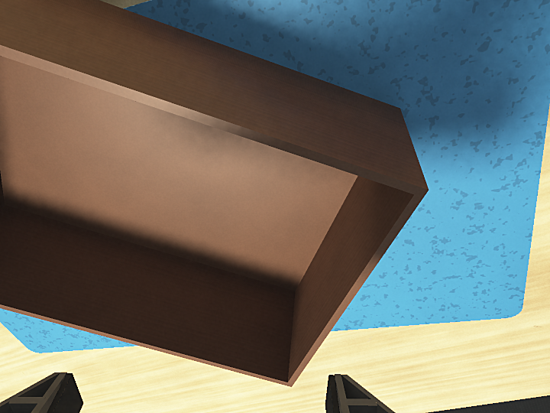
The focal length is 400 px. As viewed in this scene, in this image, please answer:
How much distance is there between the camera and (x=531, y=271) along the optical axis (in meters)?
0.233

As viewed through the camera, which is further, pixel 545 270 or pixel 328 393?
pixel 545 270

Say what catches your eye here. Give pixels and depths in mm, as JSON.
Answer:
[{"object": "bin", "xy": [187, 192], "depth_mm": 217}]

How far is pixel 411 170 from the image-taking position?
0.136 metres

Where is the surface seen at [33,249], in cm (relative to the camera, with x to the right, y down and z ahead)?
(-13.2, 2.4, 22.0)

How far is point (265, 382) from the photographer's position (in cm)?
33.5

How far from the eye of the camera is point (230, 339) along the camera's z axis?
0.216m

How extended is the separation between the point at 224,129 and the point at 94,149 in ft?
0.372

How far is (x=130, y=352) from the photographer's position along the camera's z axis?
0.329 meters

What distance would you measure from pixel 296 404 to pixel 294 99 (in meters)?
0.294

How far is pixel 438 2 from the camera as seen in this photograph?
153 millimetres

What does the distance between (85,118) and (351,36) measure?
0.130 m

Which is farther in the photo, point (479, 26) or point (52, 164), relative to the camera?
point (52, 164)

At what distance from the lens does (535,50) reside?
0.525 feet

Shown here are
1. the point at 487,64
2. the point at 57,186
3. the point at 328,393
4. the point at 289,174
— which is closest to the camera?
the point at 328,393

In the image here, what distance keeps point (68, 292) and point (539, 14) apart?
0.243 metres

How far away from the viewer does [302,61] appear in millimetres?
172

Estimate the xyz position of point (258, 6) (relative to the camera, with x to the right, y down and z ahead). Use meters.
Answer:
(-0.007, -0.080, 0.161)
